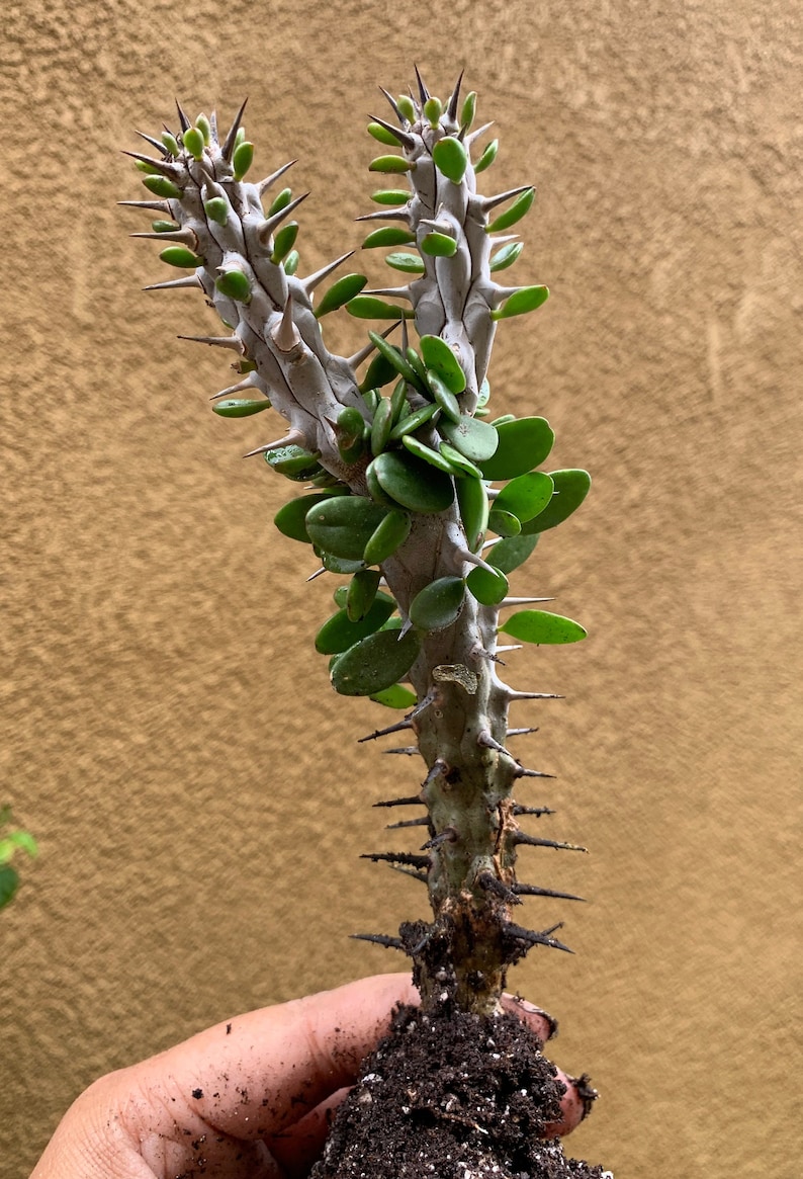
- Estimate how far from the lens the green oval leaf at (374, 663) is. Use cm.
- roughly 28.6 cm
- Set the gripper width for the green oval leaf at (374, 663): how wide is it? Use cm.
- roughly 1.2 cm
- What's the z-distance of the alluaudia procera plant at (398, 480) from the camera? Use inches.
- roughly 10.2 in
